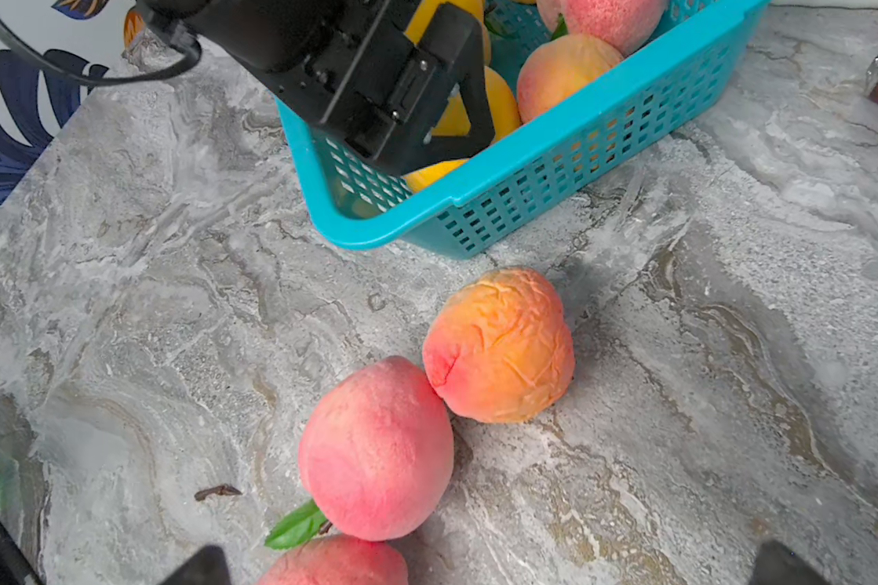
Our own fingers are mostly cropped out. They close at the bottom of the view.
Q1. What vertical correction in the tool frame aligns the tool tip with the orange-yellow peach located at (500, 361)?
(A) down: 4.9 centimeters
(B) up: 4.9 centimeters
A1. A

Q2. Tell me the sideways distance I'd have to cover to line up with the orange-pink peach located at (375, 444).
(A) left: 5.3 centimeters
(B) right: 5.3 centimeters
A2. A

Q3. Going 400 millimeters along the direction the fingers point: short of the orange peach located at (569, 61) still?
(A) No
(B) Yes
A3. A

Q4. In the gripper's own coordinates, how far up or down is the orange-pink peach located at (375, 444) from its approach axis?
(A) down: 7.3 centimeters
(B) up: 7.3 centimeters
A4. A

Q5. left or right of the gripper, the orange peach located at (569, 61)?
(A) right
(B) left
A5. A

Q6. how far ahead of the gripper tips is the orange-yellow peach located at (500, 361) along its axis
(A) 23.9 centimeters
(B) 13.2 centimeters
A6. B

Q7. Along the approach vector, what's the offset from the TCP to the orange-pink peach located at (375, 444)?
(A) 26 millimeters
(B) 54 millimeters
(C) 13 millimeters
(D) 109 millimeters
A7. D

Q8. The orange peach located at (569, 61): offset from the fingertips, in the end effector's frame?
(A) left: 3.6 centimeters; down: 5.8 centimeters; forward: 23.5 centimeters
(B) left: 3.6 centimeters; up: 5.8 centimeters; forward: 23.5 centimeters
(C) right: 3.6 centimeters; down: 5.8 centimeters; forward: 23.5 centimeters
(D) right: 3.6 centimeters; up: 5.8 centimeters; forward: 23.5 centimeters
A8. D

